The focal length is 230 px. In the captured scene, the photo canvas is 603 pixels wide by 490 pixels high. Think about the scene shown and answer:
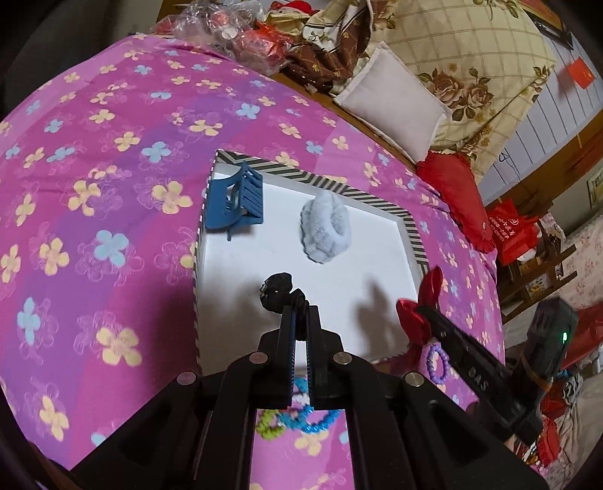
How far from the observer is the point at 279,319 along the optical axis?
8.50 inches

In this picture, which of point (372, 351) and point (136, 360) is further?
point (372, 351)

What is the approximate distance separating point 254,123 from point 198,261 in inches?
10.96

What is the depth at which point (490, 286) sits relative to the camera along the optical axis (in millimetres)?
597

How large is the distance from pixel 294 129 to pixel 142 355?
0.412 m

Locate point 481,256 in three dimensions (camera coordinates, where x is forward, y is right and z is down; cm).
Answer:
(63.0, 62.8, 1.1)

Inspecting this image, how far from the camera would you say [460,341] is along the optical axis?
141 mm

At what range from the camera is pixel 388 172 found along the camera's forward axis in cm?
47.6

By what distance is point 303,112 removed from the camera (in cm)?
43.7

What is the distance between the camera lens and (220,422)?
48 mm

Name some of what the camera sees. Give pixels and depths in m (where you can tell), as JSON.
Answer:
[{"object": "white tray", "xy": [410, 225], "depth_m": 0.371}, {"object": "pink floral bedspread", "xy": [94, 188]}]

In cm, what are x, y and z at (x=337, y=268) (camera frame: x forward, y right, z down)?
(28.0, 4.3, 1.8)

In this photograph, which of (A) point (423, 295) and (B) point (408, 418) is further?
(A) point (423, 295)

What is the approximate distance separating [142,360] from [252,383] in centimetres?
14.2

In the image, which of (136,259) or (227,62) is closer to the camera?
(136,259)

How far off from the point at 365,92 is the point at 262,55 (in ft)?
1.174

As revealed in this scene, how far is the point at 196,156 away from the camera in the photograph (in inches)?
10.00

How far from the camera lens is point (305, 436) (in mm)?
172
